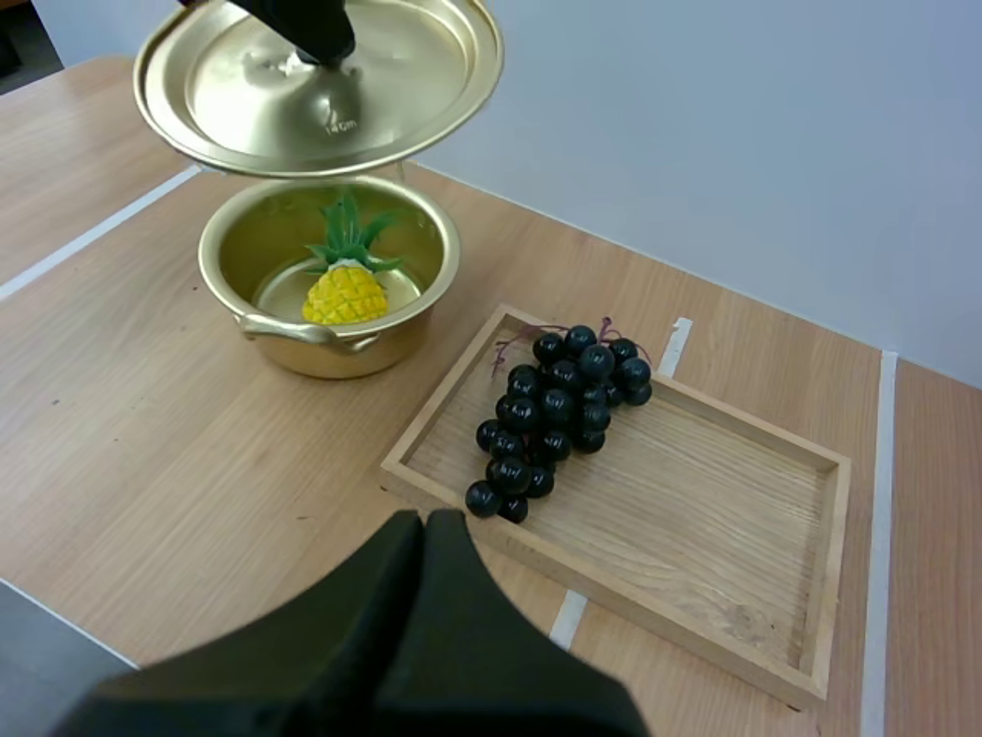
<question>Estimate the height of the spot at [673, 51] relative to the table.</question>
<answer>16.6 cm</answer>
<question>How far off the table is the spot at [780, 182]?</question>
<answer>10.4 cm</answer>
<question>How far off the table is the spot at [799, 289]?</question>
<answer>2.4 cm</answer>
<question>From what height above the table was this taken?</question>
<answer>33.2 cm</answer>
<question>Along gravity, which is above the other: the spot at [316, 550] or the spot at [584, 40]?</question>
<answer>the spot at [584, 40]</answer>
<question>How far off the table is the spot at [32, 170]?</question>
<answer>0.0 cm</answer>
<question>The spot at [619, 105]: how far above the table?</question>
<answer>11.8 cm</answer>
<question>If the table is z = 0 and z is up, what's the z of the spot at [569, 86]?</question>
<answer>12.0 cm</answer>
